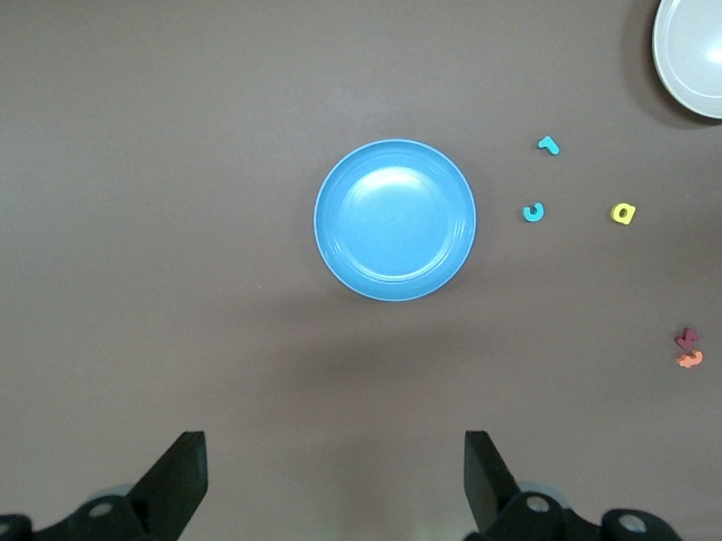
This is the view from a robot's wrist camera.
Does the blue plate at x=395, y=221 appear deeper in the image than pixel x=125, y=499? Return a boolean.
true
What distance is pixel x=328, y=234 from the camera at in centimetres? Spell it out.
fifty-four centimetres
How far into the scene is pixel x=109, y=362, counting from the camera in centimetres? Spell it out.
fifty-nine centimetres
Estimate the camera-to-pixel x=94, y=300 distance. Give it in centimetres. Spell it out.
fifty-eight centimetres
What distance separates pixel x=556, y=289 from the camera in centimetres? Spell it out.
fifty-seven centimetres
